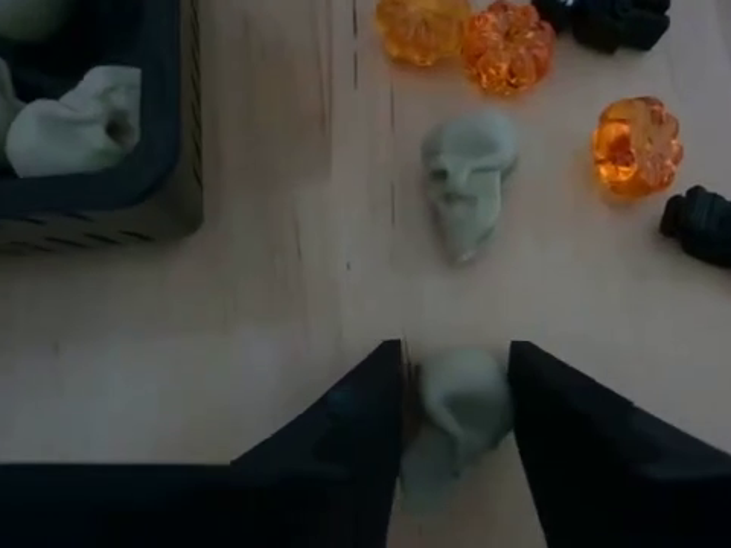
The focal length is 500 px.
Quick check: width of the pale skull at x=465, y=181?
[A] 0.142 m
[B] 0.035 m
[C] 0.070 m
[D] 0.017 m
D

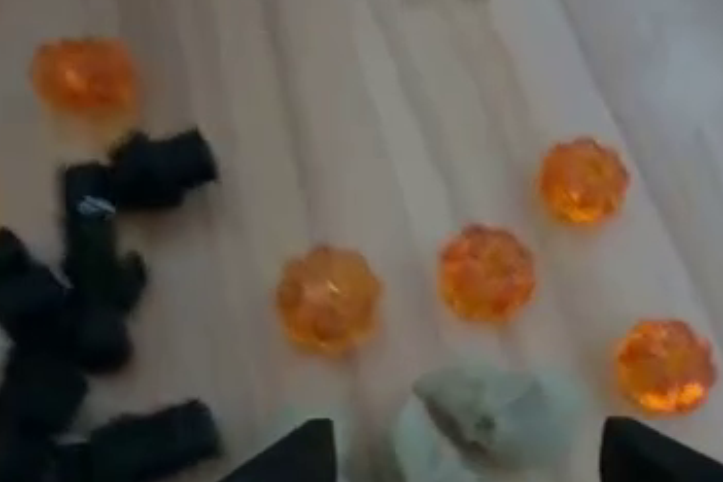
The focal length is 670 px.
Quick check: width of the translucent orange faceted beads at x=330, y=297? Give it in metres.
0.022 m

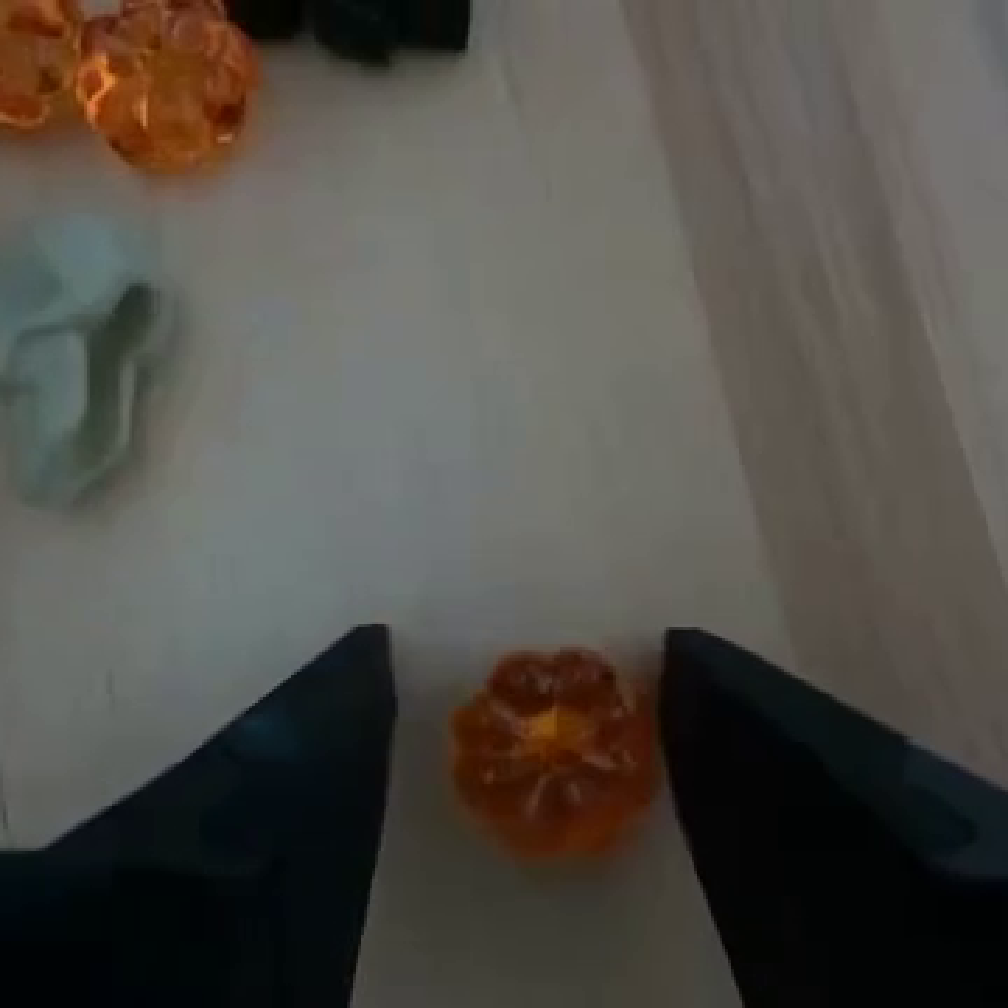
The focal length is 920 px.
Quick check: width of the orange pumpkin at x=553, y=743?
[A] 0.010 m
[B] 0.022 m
B

